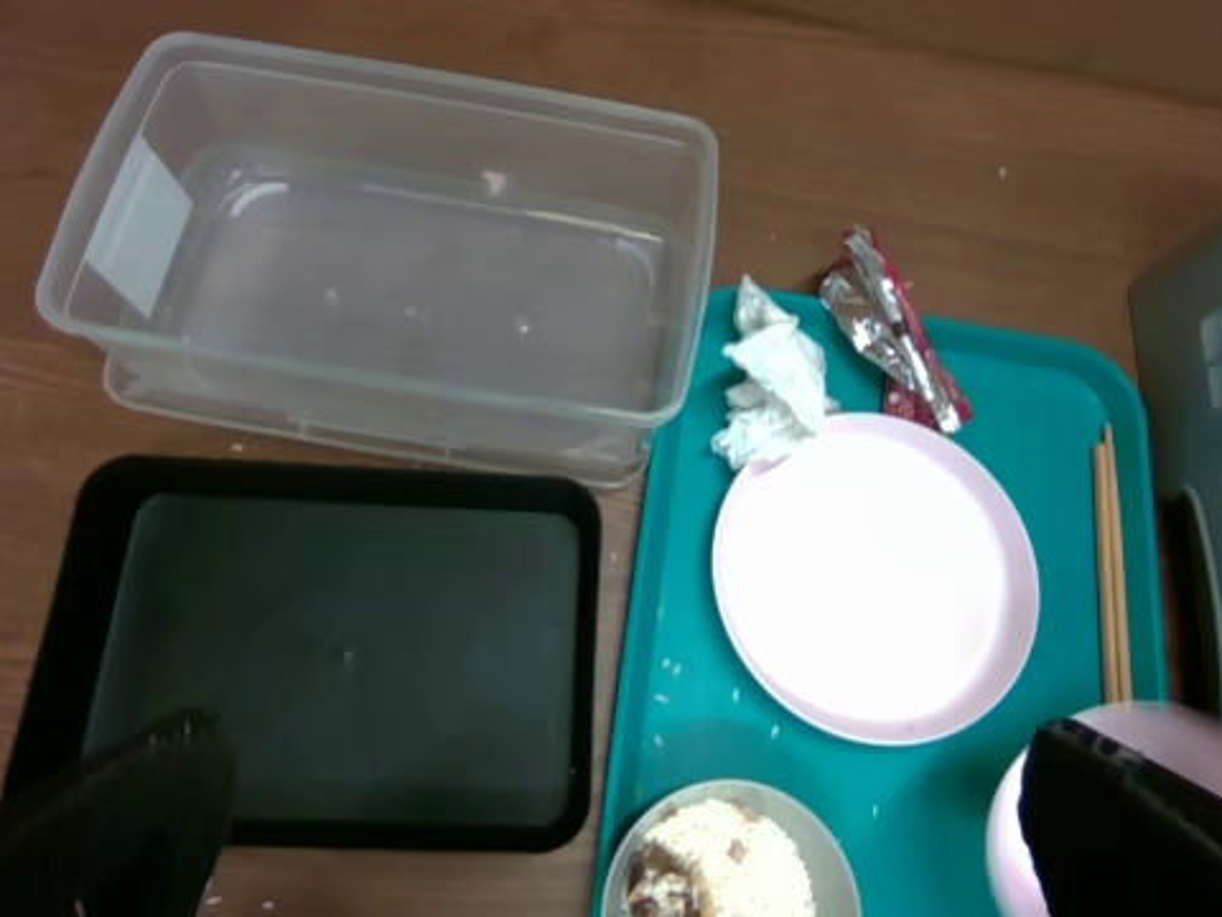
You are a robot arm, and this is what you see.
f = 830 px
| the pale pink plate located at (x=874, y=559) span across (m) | 0.184 |
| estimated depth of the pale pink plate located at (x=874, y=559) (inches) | 18.9 |
